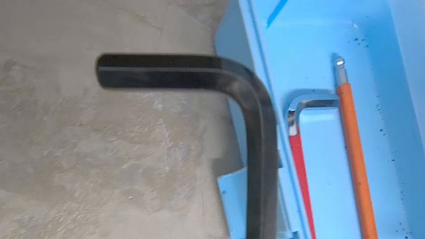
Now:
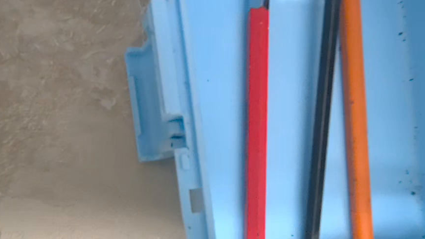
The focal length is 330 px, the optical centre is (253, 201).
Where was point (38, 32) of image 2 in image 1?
[91, 150]
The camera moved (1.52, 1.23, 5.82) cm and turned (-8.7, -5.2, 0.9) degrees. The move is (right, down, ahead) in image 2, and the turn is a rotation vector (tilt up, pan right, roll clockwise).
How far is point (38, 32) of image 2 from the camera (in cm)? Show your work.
In image 1: (91, 150)
Lens distortion: small, but non-square pixels can throw off triangulation
Estimated depth ≈ 15.2 cm
